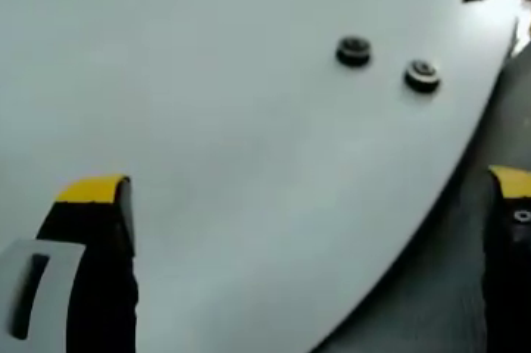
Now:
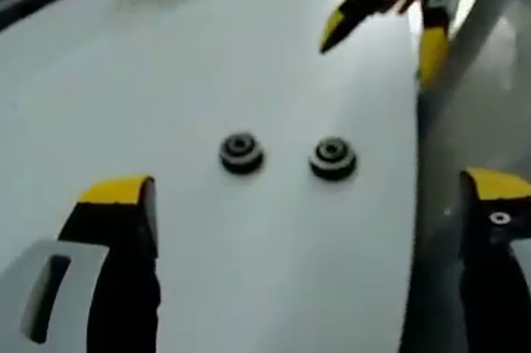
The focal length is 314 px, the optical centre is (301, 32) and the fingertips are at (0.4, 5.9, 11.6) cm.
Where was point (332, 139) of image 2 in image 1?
[427, 62]
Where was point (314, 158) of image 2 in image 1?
[410, 69]
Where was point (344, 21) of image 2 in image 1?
out of view
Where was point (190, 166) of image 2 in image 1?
[308, 54]
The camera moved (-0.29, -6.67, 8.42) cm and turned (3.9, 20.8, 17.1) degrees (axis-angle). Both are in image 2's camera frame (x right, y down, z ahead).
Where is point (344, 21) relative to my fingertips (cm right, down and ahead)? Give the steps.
In image 1: out of view, so can't triangulate
Estimated depth ≈ 32.0 cm
Right of the camera = (x - centre x) × depth / focal length = (344 - 301) × 32.0 / 314 = 4.4 cm
Down from the camera = (y - centre y) × depth / focal length = (21 - 32) × 32.0 / 314 = -1.1 cm
Offset = (right, down, depth) - fingertips = (4.4, -1.1, 32.0) - (0.4, 5.9, 11.6) = (4.0, -7.0, 20.4) cm
Is that point where the fingertips would close? no
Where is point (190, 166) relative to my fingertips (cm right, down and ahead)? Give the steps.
In image 1: (308, 54)
Lens distortion: too large to triangulate
Estimated depth ≈ 27.7 cm
Right of the camera ≈ -11.0 cm
Down from the camera ≈ 13.4 cm
Offset = (right, down, depth) - fingertips = (-11.0, 13.4, 27.7) - (0.4, 5.9, 11.6) = (-11.4, 7.5, 16.1) cm
Is that point where the fingertips would close? no
